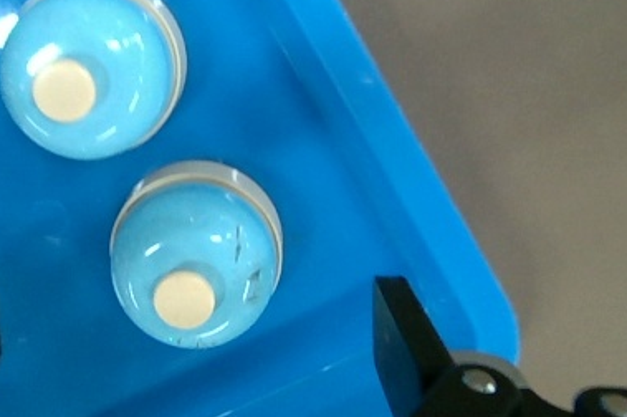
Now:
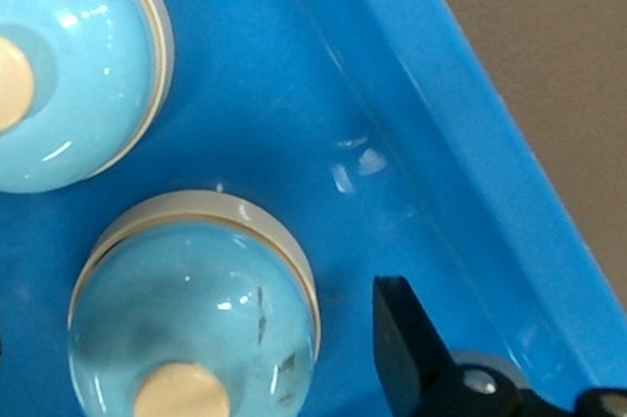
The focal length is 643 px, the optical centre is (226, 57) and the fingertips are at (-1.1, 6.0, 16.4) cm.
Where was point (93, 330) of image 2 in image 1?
[127, 251]
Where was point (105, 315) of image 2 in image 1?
[135, 241]
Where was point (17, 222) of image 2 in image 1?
[78, 179]
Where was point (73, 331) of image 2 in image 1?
[114, 252]
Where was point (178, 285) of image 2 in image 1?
[185, 223]
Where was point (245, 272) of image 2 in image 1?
[230, 216]
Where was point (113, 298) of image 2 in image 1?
[141, 230]
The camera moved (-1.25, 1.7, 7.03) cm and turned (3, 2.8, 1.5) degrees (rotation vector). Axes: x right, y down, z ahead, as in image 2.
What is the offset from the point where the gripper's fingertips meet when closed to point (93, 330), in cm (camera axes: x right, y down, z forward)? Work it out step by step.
Same point in image 1: (127, 251)
Lens distortion: small
Corrected for the turn = (127, 251) rotated by (-3, -2.8, -1.5) degrees = (98, 293)
Disparity in y = 293 - 330 = -37 px
Pixels from centre = 293 - 57 = 236 px
Depth = (focal length * move down - pixels from centre * move ahead) / disparity = (643 * 1.7 - 236 * 7.03) / (-37) = (1093.1 - 1659.08) / (-37) = -565.98 / (-37) = 15.3 cm
Right of the camera = (x - centre x) * depth / focal length = (93 - 226) * 15.3 / 643 = -3.2 cm
Down from the camera = (y - centre y) * depth / focal length = (330 - 57) * 15.3 / 643 = 6.5 cm
From the fingertips = (right, down, depth) - fingertips = (-3.2, 6.5, 15.3) - (-1.1, 6.0, 16.4) = (-2.1, 0.5, -1.1) cm
Between the fingers? maybe
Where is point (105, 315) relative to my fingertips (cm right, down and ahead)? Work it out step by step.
Same point in image 1: (135, 241)
Lens distortion: small
Corrected for the turn = (135, 241) rotated by (-3, -2.8, -1.5) degrees = (106, 282)
Disparity in y = 282 - 315 = -33 px
Pixels from centre = 282 - 57 = 225 px
Depth = (focal length * move down - pixels from centre * move ahead) / disparity = (643 * 1.7 - 225 * 7.03) / (-33) = (1093.1 - 1581.75) / (-33) = -488.65 / (-33) = 14.8 cm
Right of the camera = (x - centre x) * depth / focal length = (105 - 226) * 14.8 / 643 = -2.8 cm
Down from the camera = (y - centre y) * depth / focal length = (315 - 57) * 14.8 / 643 = 5.9 cm
From the fingertips = (right, down, depth) - fingertips = (-2.8, 5.9, 14.8) - (-1.1, 6.0, 16.4) = (-1.7, -0.1, -1.6) cm
Between the fingers? yes
